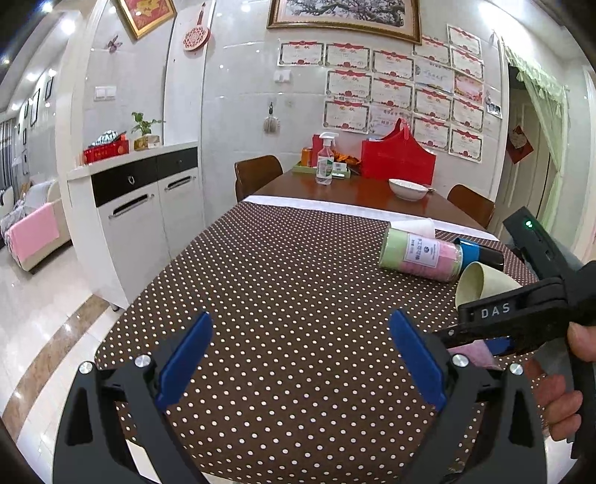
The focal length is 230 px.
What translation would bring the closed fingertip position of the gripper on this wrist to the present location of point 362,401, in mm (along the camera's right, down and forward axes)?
(56, 100, 36)

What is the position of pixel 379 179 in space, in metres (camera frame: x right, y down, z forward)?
(0.430, -0.380, 1.152)

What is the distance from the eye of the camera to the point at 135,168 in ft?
2.837

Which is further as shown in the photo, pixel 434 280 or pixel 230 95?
pixel 230 95

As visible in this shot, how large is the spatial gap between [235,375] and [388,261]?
266 mm

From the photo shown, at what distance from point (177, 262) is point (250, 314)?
0.546 ft

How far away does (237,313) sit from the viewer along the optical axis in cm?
25.7

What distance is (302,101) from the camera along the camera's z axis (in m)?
1.175

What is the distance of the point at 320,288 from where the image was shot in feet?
1.022

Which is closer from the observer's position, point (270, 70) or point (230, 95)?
point (270, 70)

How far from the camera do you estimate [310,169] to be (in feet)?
3.619

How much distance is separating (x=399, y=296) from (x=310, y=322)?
13.8cm

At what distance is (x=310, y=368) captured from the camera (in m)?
0.198

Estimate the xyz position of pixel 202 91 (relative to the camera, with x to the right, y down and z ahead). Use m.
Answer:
(-0.669, -1.088, 1.193)

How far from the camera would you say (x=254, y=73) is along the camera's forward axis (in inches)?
43.93

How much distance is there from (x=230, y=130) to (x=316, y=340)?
147.8cm

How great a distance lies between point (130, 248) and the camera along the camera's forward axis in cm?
92.9

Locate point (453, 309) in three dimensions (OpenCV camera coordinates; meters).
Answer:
(0.227, 0.089, 0.275)

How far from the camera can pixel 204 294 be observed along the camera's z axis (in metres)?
0.278

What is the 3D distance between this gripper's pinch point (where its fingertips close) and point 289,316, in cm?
14.0

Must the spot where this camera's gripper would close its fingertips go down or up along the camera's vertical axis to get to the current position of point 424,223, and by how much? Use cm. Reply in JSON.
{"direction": "up", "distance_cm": 8.5}

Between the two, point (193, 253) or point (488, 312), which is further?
point (193, 253)

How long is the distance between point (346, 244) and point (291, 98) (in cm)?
118.1

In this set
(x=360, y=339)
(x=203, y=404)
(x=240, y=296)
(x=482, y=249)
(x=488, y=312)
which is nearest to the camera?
(x=488, y=312)

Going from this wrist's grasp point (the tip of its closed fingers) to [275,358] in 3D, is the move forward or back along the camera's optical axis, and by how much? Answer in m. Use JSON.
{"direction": "forward", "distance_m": 0.076}

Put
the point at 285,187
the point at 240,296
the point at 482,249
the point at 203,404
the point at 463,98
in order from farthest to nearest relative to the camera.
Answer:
1. the point at 463,98
2. the point at 285,187
3. the point at 482,249
4. the point at 240,296
5. the point at 203,404

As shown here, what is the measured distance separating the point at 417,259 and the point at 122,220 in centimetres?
116.0
